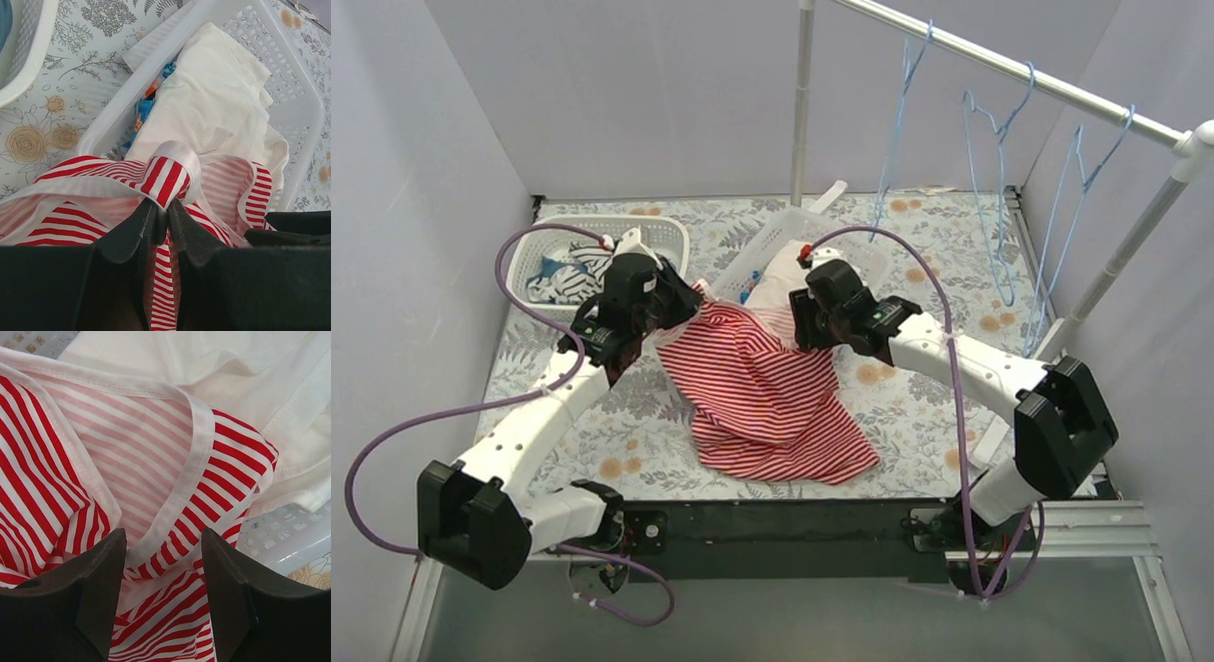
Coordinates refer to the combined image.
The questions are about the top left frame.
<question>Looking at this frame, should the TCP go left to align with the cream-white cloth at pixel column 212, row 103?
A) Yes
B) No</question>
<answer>B</answer>
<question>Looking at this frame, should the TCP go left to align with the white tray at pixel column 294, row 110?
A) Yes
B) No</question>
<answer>B</answer>
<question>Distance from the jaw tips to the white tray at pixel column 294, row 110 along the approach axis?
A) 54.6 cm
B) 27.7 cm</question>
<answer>B</answer>
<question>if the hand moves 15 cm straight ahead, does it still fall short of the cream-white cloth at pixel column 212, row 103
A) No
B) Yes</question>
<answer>B</answer>
